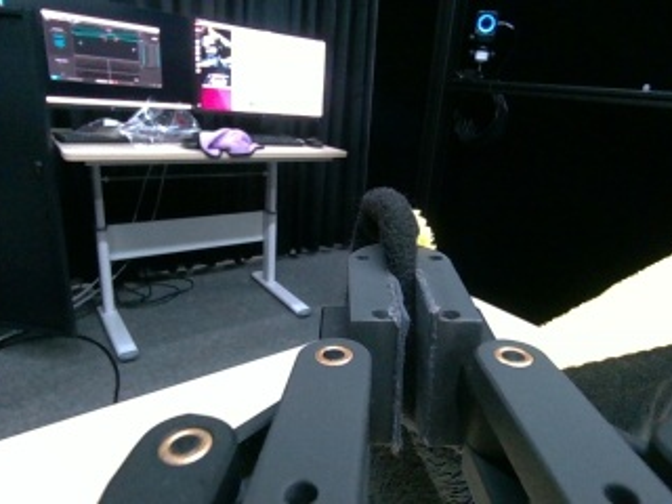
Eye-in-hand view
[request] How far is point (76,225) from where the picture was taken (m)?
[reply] 2.019 metres.
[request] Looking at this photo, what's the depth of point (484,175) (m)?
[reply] 1.329 metres.
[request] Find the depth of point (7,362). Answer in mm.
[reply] 1653 millimetres.
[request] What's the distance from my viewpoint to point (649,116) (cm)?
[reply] 94.8 centimetres.
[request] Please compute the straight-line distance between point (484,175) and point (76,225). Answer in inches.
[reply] 67.4 inches.
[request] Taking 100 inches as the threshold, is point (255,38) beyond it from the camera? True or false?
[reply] False.
